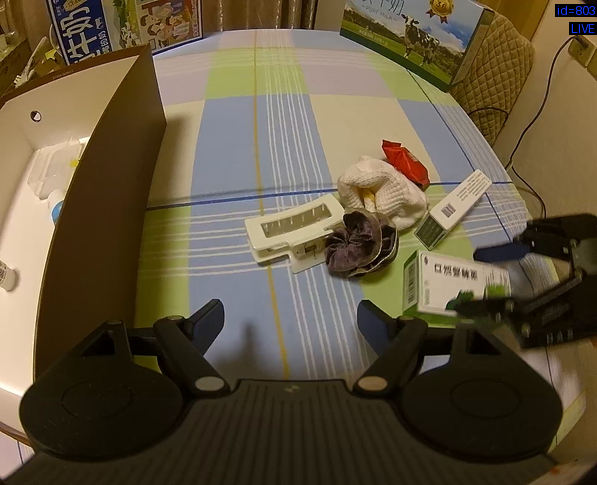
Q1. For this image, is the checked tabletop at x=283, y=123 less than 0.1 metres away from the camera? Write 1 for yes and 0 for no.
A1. 0

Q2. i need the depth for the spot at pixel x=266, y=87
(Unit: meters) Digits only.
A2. 0.357

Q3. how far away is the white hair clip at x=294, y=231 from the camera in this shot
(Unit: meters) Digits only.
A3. 0.221

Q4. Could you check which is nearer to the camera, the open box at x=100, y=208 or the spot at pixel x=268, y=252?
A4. open box at x=100, y=208

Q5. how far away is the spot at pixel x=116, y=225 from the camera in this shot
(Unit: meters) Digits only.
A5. 0.177

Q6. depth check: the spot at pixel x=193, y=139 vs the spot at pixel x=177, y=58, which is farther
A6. spot at pixel x=177, y=58

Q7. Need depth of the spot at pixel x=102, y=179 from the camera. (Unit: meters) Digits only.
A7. 0.153

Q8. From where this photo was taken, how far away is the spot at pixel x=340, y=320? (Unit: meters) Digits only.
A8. 0.215

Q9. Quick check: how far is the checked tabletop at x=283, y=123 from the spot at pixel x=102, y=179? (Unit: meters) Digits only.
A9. 0.227

